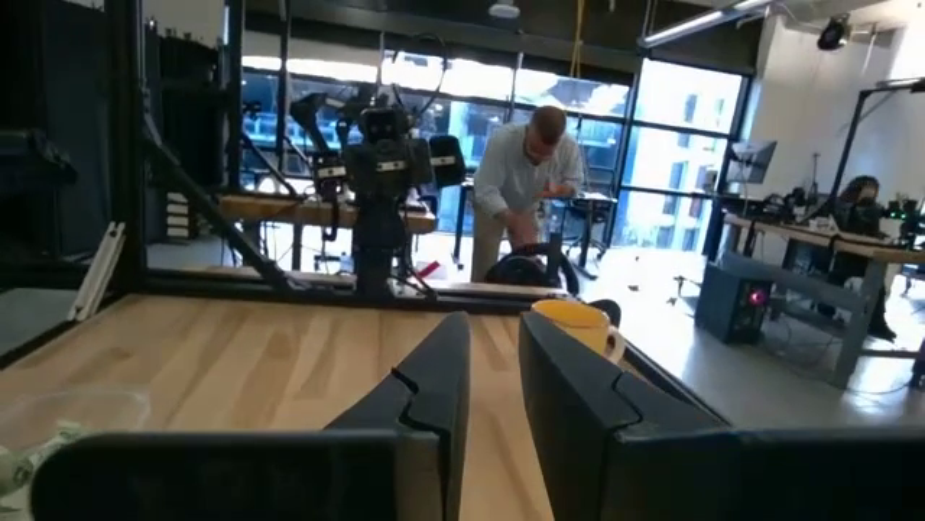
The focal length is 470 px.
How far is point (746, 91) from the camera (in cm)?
469.0
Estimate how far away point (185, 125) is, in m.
2.461
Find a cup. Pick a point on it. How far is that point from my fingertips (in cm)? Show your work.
Where the fingertips would meet: pixel (504, 339), depth: about 10.9 cm
Cup: pixel (601, 339), depth: about 49.8 cm
Forward = object depth - fingertip depth = 49.8 - 10.9 = 38.9 cm
Right of the fingertips: about 14.1 cm
Down from the fingertips: about 6.6 cm
Distance = sqrt(forward^2 + right^2 + down^2) = sqrt(38.9^2 + 14.1^2 + 6.6^2) = 41.9 cm
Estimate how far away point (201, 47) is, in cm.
344.2
